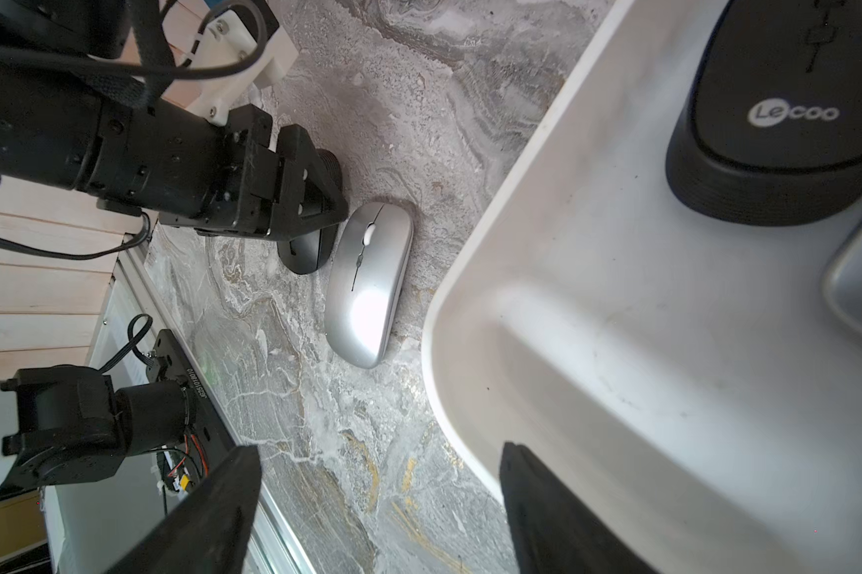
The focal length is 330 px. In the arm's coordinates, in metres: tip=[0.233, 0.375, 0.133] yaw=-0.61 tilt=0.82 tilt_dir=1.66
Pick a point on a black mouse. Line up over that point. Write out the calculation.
Black mouse: pixel (775, 151)
Spot straight below the gripper: (462, 415)
Gap right in the picture: about 0.106 m
Gap up in the picture: about 0.094 m
Picture right, in the arm's axes = (cos(yaw), sin(yaw)) = (cos(-0.61), sin(-0.61)) = (0.820, -0.573)
Picture up, in the arm's axes = (-sin(yaw), cos(yaw)) = (0.573, 0.820)
Move = gap right * picture right + gap up * picture up = 0.106 * (0.820, -0.573) + 0.094 * (0.573, 0.820) = (0.141, 0.016) m
New position = tip + move = (0.233, 0.375) + (0.141, 0.016) = (0.374, 0.391) m
Distance to move = sqrt(0.141^2 + 0.016^2) = 0.142 m
Lined up already (within 0.02 m)? 0.142 >= 0.02, so no
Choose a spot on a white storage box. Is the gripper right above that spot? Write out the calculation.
White storage box: pixel (568, 298)
Spot straight below the gripper: (462, 415)
Gap right in the picture: about 0.037 m
Gap up in the picture: about 0.049 m
Picture right, in the arm's axes = (cos(yaw), sin(yaw)) = (cos(-0.61), sin(-0.61)) = (0.820, -0.573)
Picture up, in the arm's axes = (-sin(yaw), cos(yaw)) = (0.573, 0.820)
Move = gap right * picture right + gap up * picture up = 0.037 * (0.820, -0.573) + 0.049 * (0.573, 0.820) = (0.058, 0.019) m
New position = tip + move = (0.233, 0.375) + (0.058, 0.019) = (0.291, 0.394) m
Distance to move = sqrt(0.058^2 + 0.019^2) = 0.061 m
Lined up (within 0.02 m)? 0.061 >= 0.02, so no
